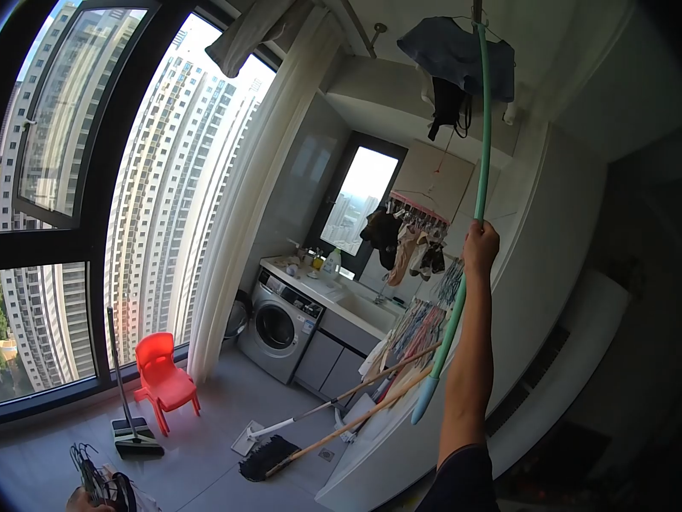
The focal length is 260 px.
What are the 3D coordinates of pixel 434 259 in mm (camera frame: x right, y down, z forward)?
(396, 17, 1064)

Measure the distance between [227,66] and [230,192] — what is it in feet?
2.333

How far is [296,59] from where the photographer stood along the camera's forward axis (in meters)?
1.019

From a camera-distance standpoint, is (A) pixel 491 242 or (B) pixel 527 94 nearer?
(A) pixel 491 242

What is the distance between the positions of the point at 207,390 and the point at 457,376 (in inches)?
70.29

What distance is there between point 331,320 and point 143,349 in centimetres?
125.7

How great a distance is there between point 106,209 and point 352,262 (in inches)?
73.02

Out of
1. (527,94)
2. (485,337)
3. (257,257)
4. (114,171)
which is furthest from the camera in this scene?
(257,257)

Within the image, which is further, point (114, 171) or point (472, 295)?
point (114, 171)

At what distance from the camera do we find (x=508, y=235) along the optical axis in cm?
75.9

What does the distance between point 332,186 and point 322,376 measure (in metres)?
1.650

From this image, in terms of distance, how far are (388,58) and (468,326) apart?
1442 mm

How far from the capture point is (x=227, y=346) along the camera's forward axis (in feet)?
6.593

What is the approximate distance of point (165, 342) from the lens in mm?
1158

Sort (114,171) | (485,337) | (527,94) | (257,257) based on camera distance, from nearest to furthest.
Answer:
1. (485,337)
2. (114,171)
3. (527,94)
4. (257,257)

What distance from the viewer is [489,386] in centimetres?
34.6

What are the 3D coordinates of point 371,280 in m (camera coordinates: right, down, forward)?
(0.271, 0.219, 2.331)

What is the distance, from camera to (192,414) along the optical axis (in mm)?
1270

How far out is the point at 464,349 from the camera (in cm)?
37.7

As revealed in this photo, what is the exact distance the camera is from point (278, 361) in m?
1.930

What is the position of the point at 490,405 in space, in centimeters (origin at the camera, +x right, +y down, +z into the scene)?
(55.3, 54.4, 72.6)

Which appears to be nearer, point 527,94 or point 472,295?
point 472,295

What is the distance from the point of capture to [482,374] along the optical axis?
0.353 meters
